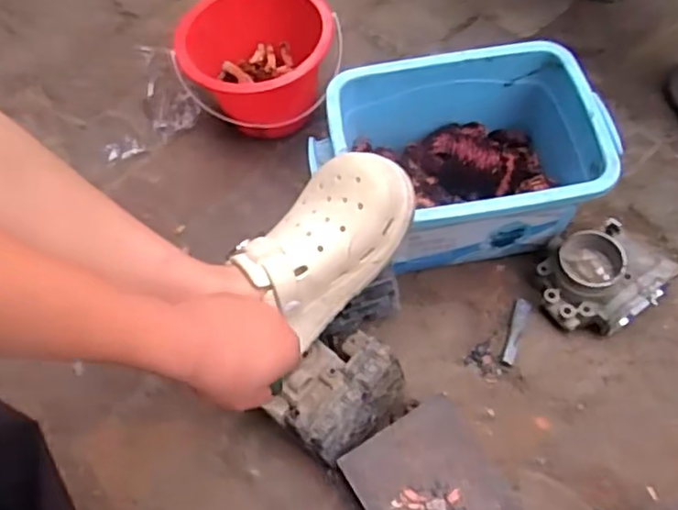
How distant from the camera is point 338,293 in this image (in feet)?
1.89

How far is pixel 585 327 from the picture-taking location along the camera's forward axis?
69.1 centimetres

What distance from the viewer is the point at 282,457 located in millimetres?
655

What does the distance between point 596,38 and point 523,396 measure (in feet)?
1.66

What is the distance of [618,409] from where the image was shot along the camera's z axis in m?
0.65

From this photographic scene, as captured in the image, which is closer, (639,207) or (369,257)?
(369,257)

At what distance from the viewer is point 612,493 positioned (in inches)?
24.02

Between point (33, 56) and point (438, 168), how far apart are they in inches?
25.67

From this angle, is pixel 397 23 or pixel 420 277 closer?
pixel 420 277

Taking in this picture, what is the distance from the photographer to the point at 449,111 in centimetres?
74.0

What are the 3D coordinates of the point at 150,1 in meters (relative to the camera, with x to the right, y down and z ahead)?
(-0.288, -0.387, 0.998)

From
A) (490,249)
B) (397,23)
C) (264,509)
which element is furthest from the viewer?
(397,23)

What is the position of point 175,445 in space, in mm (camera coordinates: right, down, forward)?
(-168, 195, 670)

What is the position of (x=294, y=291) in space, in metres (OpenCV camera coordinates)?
(-0.038, 0.031, 0.552)

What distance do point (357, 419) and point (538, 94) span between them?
409mm

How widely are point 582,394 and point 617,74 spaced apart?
1.417 feet

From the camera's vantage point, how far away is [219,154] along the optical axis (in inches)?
33.40

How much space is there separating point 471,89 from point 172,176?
0.39 meters

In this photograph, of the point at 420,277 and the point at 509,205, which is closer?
the point at 509,205

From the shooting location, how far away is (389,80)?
0.69m

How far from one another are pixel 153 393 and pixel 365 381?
0.25 m

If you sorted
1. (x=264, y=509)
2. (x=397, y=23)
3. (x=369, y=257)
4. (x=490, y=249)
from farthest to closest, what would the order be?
(x=397, y=23) > (x=490, y=249) > (x=264, y=509) > (x=369, y=257)

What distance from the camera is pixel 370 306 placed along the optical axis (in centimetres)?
66.6
